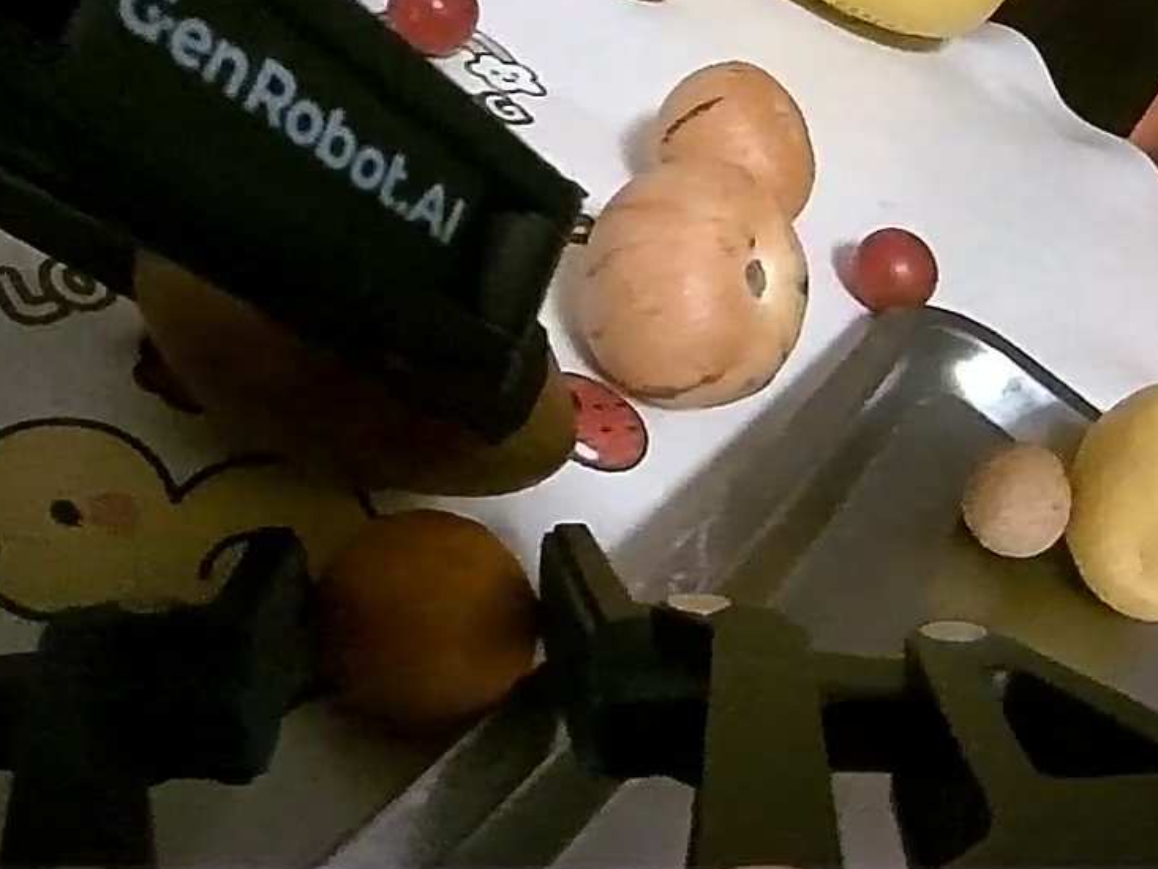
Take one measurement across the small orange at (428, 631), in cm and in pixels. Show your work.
Actual size ≈ 3.1 cm
Edge pixels: (416, 509), (439, 730)
Apparent size = √((439 - 416)² + (730 - 509)²) = 222 px
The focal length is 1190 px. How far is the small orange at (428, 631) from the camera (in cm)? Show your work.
Depth = focal length × actual size / apparent size = 1190 × 3.1 / 222 = 16.6 cm
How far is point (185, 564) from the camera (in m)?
0.171
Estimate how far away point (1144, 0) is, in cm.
71.2
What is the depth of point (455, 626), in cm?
15.3
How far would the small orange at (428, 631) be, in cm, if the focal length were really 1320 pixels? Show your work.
Depth = focal length × actual size / apparent size = 1320 × 3.1 / 222 = 18.4 cm
